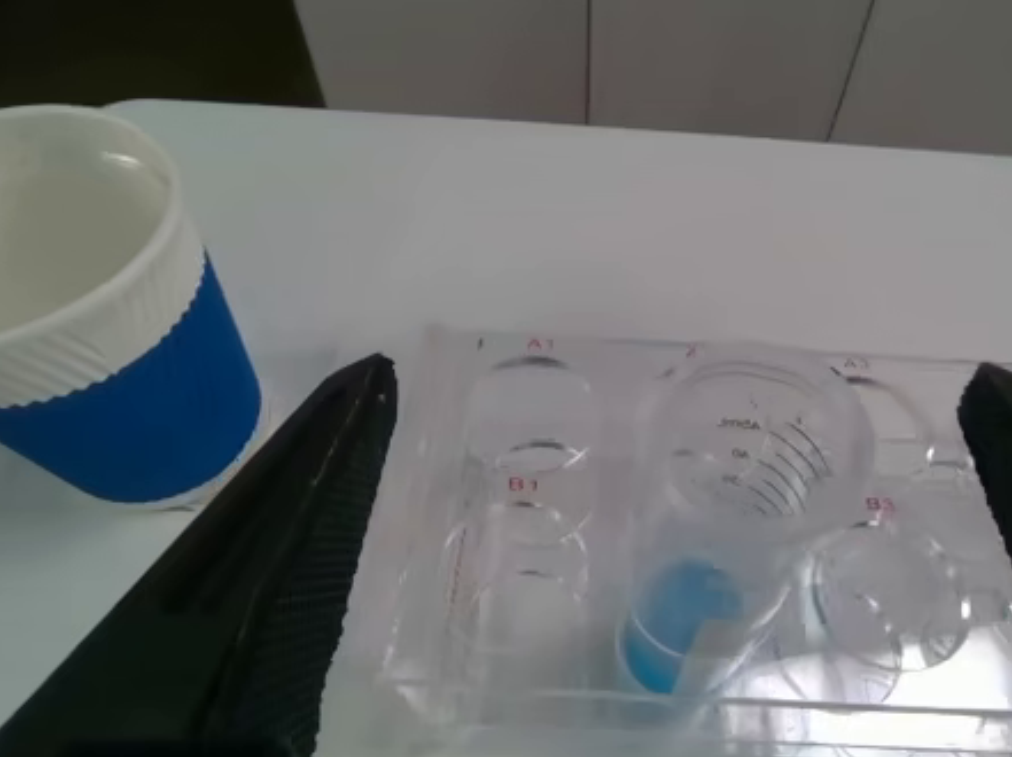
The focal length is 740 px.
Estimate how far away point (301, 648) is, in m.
0.08
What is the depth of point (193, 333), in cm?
18.3
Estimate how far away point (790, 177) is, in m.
0.31
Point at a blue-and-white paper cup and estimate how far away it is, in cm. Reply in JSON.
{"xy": [63, 336], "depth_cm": 15.0}
